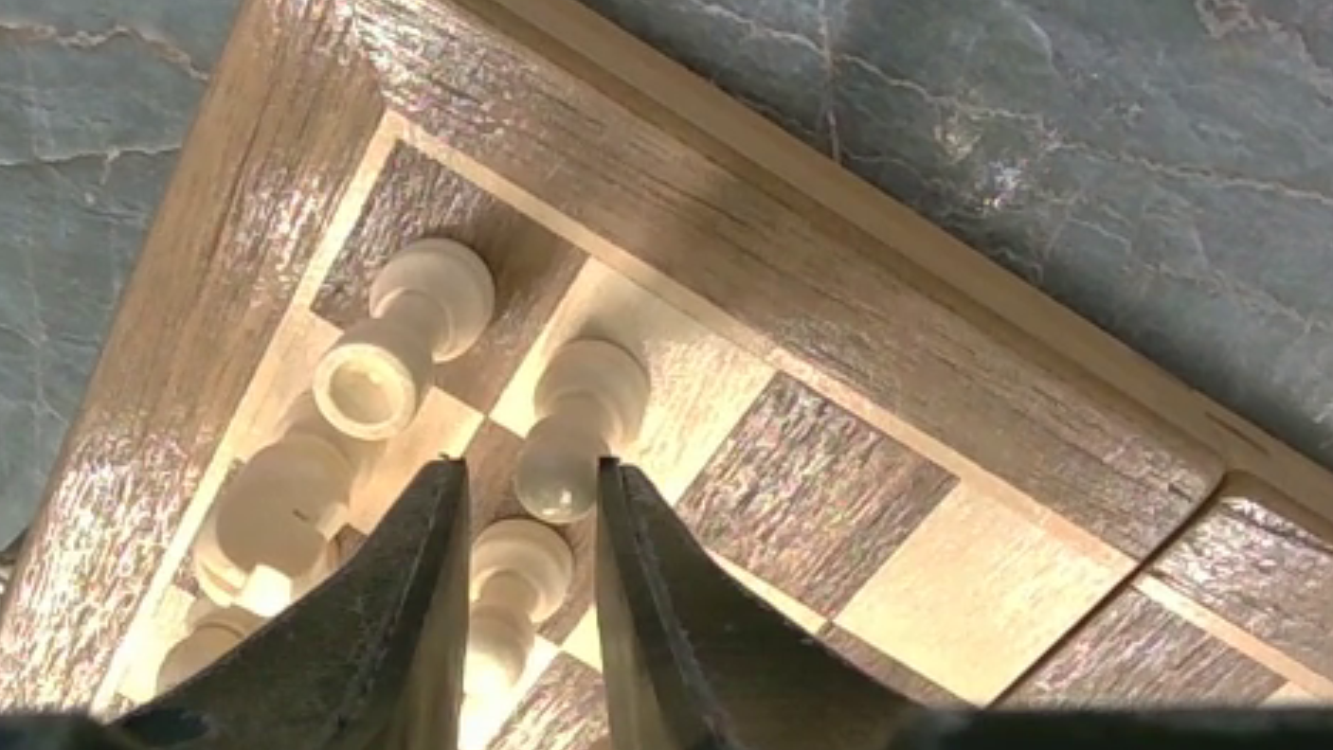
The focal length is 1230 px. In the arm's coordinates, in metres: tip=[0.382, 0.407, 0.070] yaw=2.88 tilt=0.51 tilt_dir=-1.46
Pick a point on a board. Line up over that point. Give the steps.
Board: at (947, 475)
Spot straight below the gripper: (550, 438)
Offset right in the image ≈ 0.053 m
Offset up in the image ≈ -0.009 m
Image right, in the arm's axes = (cos(yaw), sin(yaw)) = (cos(2.88), sin(2.88)) = (-0.966, 0.259)
Image up, in the arm's axes = (-sin(yaw), cos(yaw)) = (-0.259, -0.966)
Move = offset right × image right + offset up × image up = 0.053 × (-0.966, 0.259) + (-0.009) × (-0.259, -0.966) = (-0.049, 0.022) m
New position = tip + move = (0.382, 0.407) + (-0.049, 0.022) = (0.333, 0.429) m
Distance to move = √((-0.049)² + 0.022²) = 0.054 m
Lined up before moving (within 0.02 m)? 0.054 ≥ 0.02, so no
